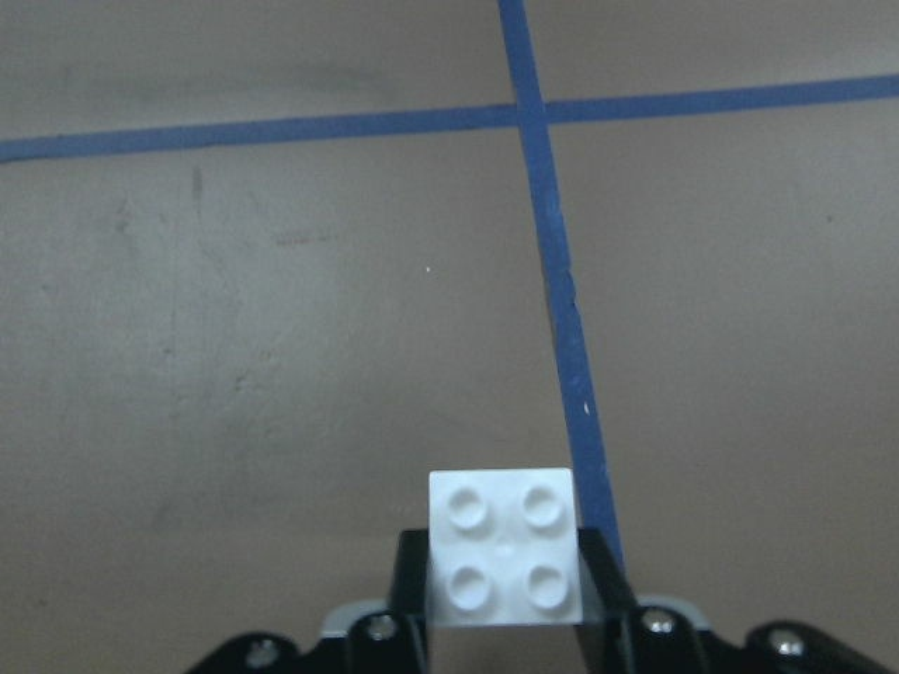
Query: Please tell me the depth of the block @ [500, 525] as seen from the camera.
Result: Roughly 5.4in.
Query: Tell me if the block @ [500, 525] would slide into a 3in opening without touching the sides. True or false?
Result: True.
